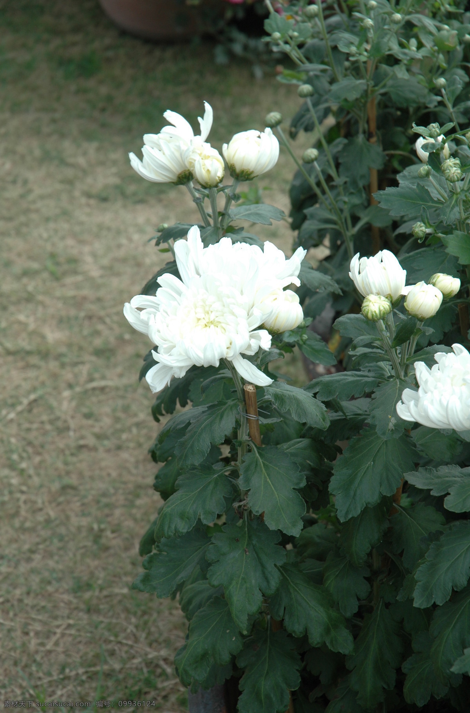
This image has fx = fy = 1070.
The camera is separated from the blooming white chrysanthemum at [216, 307] by 28.6 in.
The bamboo stake at [252, 413] lies at roughly 32.1 in from the camera.
The true length of the cluster of flower buds at [201, 156], not its pixel size, is 4.7 in.
Side to side, the width of the green serrated leaf at [246, 566] is about 2.2 in.
